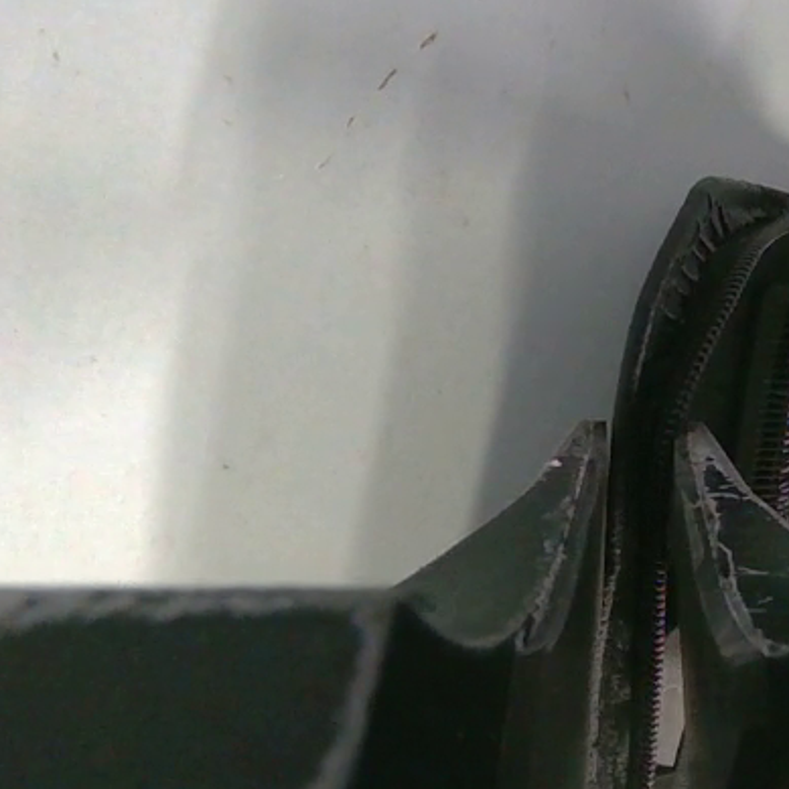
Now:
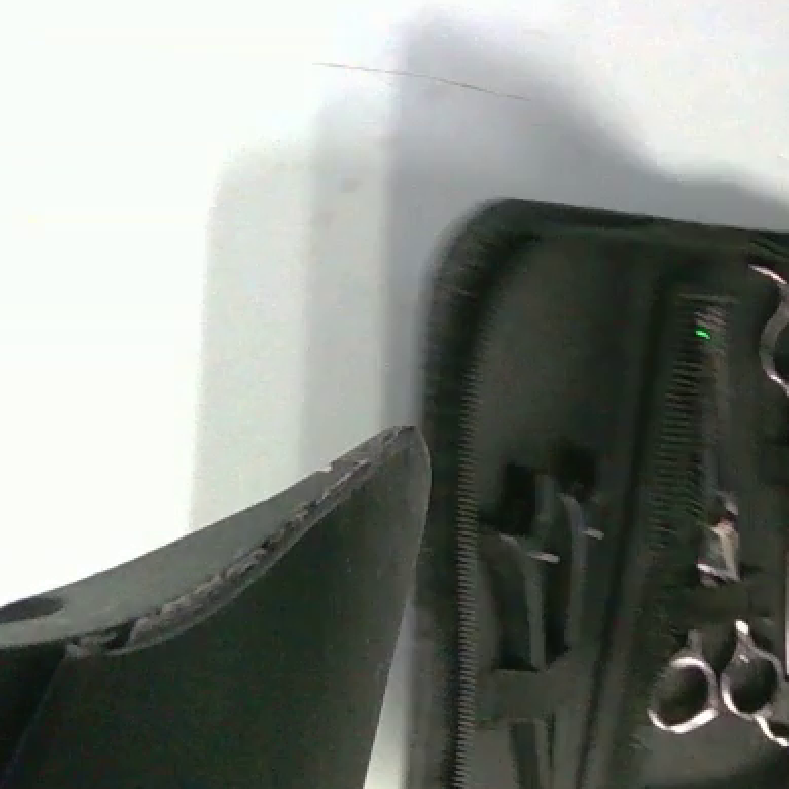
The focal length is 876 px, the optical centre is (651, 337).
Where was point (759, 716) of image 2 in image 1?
hidden
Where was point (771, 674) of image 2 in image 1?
hidden
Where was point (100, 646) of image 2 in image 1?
on the gripper
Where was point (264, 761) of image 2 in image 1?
on the gripper
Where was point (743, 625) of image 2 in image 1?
hidden
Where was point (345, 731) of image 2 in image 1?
on the gripper
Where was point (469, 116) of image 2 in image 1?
out of view
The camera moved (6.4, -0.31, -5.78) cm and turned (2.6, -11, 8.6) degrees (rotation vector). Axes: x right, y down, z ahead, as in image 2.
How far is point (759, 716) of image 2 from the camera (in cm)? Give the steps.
Same point in image 1: hidden, so can't triangulate
Depth ≈ 30.9 cm
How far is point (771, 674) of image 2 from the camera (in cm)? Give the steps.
Same point in image 1: hidden, so can't triangulate
Depth ≈ 31.0 cm
